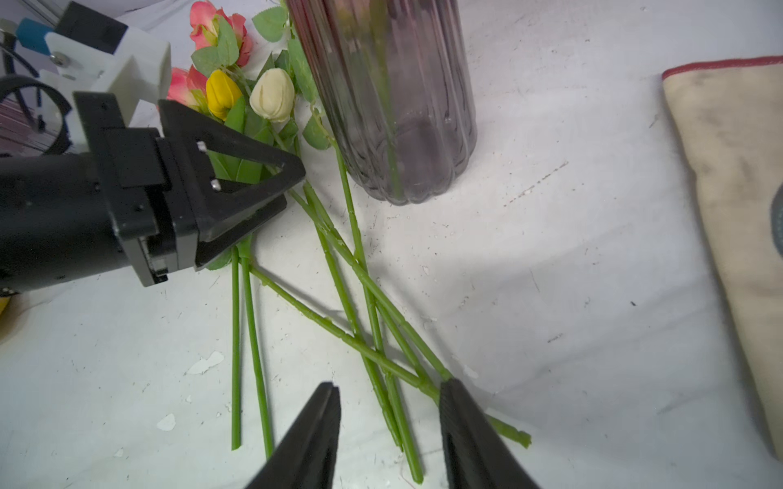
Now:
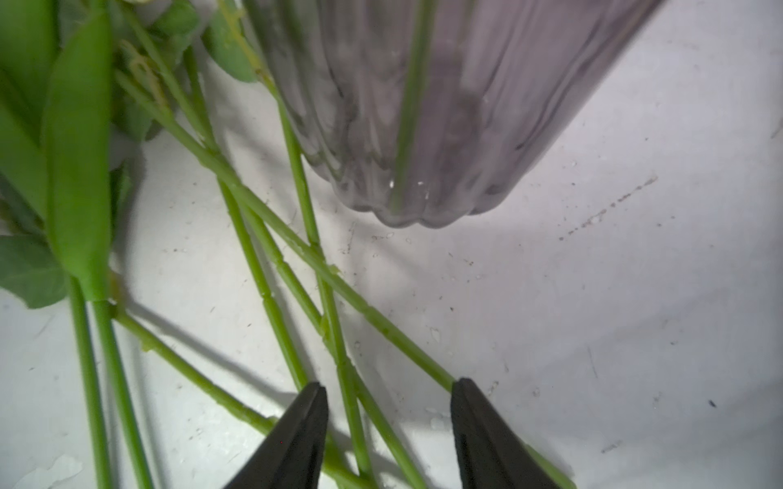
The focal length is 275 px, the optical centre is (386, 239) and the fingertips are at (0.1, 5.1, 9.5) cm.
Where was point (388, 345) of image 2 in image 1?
[397, 280]
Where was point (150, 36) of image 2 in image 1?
[279, 137]
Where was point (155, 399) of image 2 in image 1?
[265, 317]
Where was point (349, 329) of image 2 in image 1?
[373, 269]
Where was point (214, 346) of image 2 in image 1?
[297, 286]
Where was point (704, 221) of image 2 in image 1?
[607, 183]
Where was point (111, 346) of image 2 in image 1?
[247, 285]
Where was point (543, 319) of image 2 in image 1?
[496, 255]
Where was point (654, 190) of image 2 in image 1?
[567, 169]
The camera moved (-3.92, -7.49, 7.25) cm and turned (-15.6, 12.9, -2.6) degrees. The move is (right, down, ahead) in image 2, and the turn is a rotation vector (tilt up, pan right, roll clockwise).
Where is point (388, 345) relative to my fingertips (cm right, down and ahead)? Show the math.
Match in image 1: (397, 280)
Lens distortion: small
With the camera's turn undone = (397, 280) rotated by (15.6, -12.9, 2.6) degrees = (334, 203)
Disparity in y = 203 - 345 = -142 px
Pixels from centre = 203 - 239 = -36 px
Depth = (focal length * move down - pixels from centre * move ahead) / disparity = (275 * (-7.49) - (-36) * 7.25) / (-142) = (-2059.75 - (-261)) / (-142) = -1798.75 / (-142) = 12.7 cm
Right of the camera ≈ 0.1 cm
Down from the camera ≈ 4.6 cm
Offset = (right, down, depth) - fingertips = (0.1, 4.6, 12.7) - (0.1, 5.1, 9.5) = (0.0, -0.5, 3.2) cm
Between the fingers? no
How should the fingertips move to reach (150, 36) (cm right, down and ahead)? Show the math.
Match in image 1: (279, 137)
Lens distortion: small, but non-square pixels can throw off triangulation
Depth ≈ 12.5 cm
Right of the camera ≈ -10.8 cm
Down from the camera ≈ -8.6 cm
Offset = (right, down, depth) - fingertips = (-10.8, -8.6, 12.5) - (0.1, 5.1, 9.5) = (-10.9, -13.7, 3.0) cm
Between the fingers? no
